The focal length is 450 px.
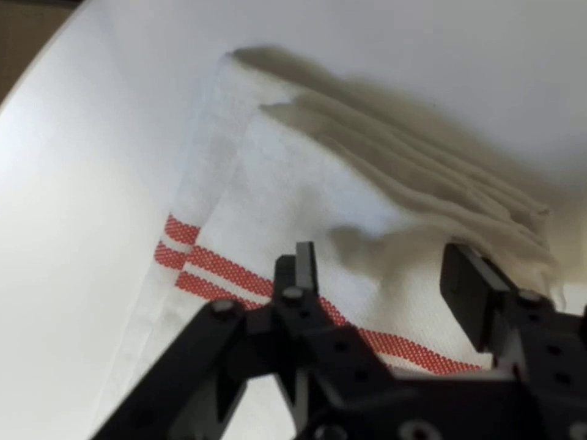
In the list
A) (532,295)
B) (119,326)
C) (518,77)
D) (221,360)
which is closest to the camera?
(221,360)

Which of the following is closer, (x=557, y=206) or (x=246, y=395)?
(x=557, y=206)

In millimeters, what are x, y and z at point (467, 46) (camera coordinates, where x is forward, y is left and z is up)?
(161, -62, 62)

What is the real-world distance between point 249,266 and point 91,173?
0.257ft

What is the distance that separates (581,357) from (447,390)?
1.14 inches

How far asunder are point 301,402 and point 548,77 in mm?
142

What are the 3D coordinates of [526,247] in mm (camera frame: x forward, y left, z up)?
(164, -86, -10)

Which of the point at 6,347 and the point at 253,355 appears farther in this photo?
the point at 6,347

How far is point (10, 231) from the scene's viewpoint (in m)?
0.205

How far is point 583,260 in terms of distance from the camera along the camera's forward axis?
0.185 metres

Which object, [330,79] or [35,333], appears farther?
[35,333]

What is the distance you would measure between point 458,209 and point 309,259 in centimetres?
5.9

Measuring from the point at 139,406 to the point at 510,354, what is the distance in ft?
0.263

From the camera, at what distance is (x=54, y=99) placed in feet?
0.589

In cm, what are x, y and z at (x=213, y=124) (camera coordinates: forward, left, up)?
(17.4, 3.1, 3.7)

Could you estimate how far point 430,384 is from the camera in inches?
3.69

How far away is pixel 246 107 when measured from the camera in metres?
0.169

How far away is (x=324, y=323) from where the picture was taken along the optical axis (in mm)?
109

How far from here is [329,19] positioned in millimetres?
161

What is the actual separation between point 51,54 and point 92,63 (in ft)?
0.053

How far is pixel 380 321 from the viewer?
17.8cm

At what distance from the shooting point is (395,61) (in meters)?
0.165

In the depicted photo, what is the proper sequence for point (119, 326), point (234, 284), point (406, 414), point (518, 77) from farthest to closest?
point (119, 326) > point (234, 284) > point (518, 77) > point (406, 414)
